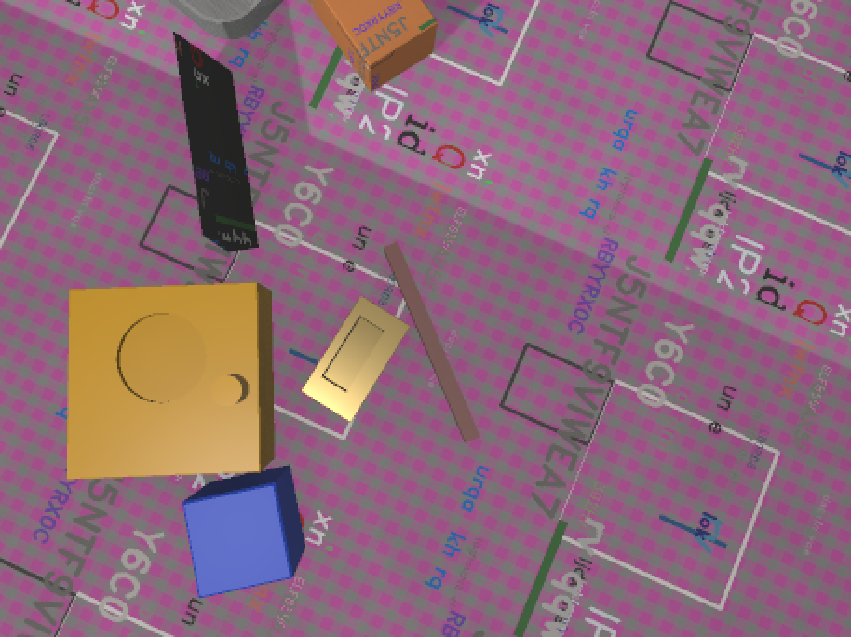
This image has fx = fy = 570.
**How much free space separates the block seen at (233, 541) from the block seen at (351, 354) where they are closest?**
5 centimeters.

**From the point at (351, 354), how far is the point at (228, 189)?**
13 centimeters.

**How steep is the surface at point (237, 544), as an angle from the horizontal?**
0 degrees.

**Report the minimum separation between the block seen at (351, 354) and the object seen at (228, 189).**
8 centimeters.

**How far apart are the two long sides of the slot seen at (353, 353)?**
2 centimeters.

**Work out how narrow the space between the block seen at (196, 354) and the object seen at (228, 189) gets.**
3 centimeters.

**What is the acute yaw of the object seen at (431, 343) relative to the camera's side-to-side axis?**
67 degrees.

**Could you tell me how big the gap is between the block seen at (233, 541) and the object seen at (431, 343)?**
11 centimeters.

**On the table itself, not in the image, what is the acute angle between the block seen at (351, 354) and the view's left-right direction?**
58 degrees.

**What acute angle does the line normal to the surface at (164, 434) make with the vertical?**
0 degrees.

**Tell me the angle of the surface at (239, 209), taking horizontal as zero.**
69 degrees.

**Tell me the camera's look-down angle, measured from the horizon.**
84 degrees.

